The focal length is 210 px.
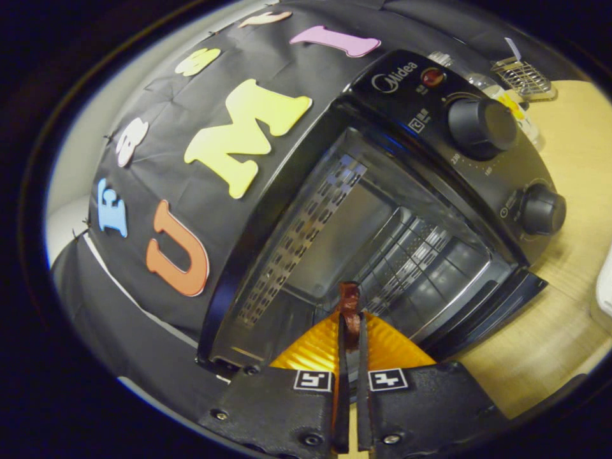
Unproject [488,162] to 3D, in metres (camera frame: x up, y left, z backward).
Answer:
(0.039, -0.085, -0.064)

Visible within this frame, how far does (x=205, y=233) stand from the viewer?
1.850 ft

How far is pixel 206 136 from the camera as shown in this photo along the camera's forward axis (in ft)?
1.675

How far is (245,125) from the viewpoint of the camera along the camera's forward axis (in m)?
0.485

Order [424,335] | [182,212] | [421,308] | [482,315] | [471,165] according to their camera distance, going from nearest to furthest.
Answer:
[471,165]
[482,315]
[424,335]
[421,308]
[182,212]

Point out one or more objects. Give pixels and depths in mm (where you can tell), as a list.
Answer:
- wire holder [521, 73]
- black electric oven [385, 83]: 61 mm

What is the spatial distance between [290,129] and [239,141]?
0.148 meters

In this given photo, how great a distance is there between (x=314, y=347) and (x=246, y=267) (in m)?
0.059

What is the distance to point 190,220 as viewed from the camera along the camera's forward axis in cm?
56.4

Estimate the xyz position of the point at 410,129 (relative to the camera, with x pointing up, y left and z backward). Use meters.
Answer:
(0.049, -0.042, -0.068)

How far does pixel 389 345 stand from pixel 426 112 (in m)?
0.128

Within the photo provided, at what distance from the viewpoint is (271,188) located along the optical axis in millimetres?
89

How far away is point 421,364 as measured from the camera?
59mm

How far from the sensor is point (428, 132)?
67 millimetres

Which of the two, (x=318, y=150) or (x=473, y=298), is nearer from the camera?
(x=318, y=150)

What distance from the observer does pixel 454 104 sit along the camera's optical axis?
0.058 meters

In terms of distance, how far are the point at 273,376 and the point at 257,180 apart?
51.1 cm

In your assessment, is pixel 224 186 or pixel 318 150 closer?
pixel 318 150
